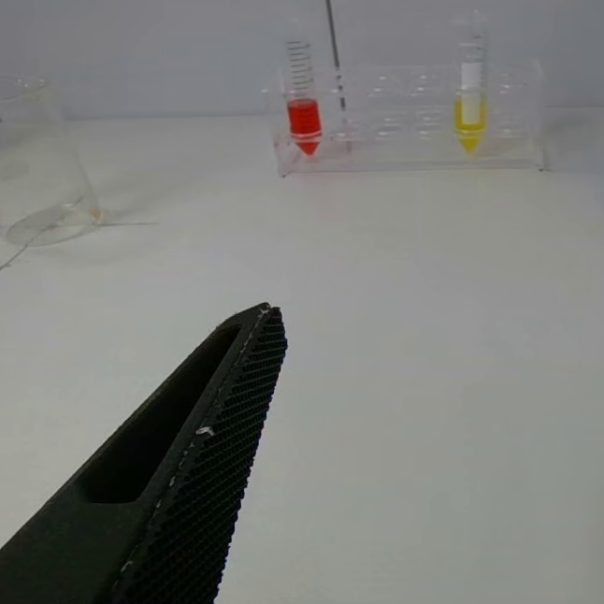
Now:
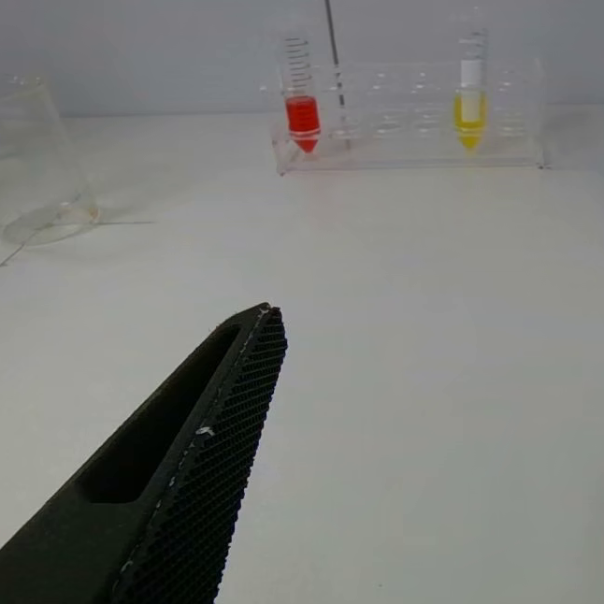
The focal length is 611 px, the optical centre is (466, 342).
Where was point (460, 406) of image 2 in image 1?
[460, 406]
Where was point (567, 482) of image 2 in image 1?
[566, 482]
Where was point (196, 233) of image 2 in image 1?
[198, 234]
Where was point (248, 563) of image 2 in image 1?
[250, 561]
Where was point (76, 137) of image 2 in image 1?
[78, 139]
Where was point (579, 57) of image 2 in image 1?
[579, 60]
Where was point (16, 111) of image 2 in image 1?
[20, 113]
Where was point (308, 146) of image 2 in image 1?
[309, 148]
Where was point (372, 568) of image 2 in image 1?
[373, 567]
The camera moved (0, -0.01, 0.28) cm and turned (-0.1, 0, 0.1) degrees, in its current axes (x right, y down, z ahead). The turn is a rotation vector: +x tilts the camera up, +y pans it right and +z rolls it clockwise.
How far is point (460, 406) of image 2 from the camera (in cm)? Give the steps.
Match in image 1: (460, 406)
Lens distortion: small
Without the rotation = (460, 406) rotated by (0.1, 0, -0.1) degrees = (460, 405)
Shift in y = 405 - 406 = -1 px, too small to triangulate
Depth by eye ≈ 30.5 cm
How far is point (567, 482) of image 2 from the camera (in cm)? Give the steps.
Match in image 1: (566, 482)
Lens distortion: small
Without the rotation = (566, 482) rotated by (0.1, 0, -0.1) degrees = (566, 481)
Shift in x = 566 - 567 = -1 px, too small to triangulate
Depth by eye ≈ 26.7 cm
